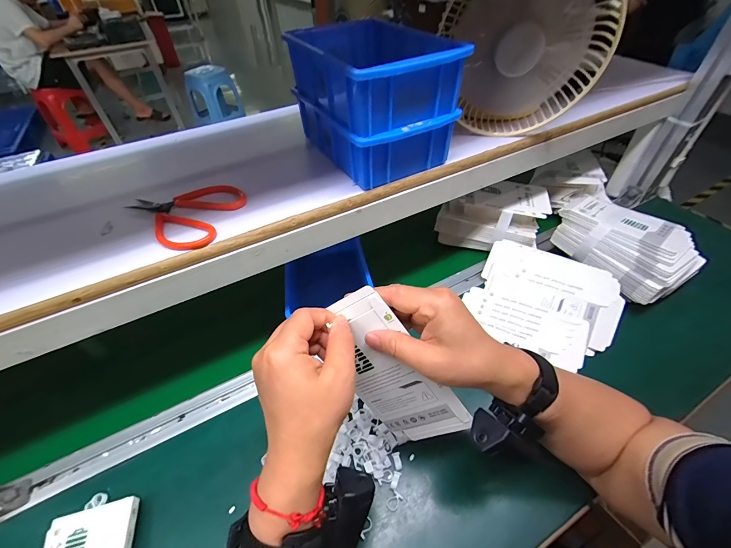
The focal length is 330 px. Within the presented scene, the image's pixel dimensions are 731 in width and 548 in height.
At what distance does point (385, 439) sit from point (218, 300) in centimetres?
56.1

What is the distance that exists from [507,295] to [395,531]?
0.353 meters

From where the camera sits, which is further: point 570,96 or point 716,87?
point 716,87

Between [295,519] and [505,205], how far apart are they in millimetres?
538

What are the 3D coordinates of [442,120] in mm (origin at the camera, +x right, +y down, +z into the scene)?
(83, -166, 352)

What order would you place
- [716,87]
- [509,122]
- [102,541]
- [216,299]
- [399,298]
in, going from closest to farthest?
[399,298] < [102,541] < [509,122] < [716,87] < [216,299]

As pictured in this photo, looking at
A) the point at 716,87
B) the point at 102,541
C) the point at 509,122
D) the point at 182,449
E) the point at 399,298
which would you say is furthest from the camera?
the point at 716,87

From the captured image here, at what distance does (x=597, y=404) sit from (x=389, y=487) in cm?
23.0

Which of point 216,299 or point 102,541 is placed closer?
point 102,541

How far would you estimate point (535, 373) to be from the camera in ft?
0.893

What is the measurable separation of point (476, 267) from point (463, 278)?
3.0 centimetres

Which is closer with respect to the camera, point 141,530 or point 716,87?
point 141,530

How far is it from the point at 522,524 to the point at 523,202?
0.472 m

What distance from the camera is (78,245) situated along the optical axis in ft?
1.836

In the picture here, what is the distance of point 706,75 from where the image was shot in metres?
0.539

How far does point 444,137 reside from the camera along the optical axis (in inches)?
14.68

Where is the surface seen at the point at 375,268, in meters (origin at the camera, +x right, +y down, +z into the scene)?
(0.022, -0.012, 0.694)

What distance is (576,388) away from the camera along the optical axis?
306 millimetres

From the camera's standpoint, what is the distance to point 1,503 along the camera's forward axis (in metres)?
0.359

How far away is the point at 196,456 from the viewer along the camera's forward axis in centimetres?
39.6

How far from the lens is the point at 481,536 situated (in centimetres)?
34.2

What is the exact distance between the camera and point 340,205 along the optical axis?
14.18 inches

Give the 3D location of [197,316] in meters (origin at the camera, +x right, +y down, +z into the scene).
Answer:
(-0.391, 0.099, 0.758)
